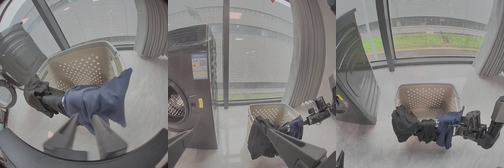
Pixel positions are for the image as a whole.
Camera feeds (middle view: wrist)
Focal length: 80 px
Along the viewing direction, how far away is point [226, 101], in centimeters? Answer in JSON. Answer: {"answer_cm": 104.0}
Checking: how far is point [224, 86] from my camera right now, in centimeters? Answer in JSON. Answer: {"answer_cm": 96.5}
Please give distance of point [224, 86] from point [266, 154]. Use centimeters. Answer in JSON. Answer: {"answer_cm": 85.7}
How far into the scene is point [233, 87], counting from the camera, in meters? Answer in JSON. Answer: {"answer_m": 1.175}
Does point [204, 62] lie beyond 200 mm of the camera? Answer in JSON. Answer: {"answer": true}
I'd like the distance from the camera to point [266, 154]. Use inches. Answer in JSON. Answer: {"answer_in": 18.6}
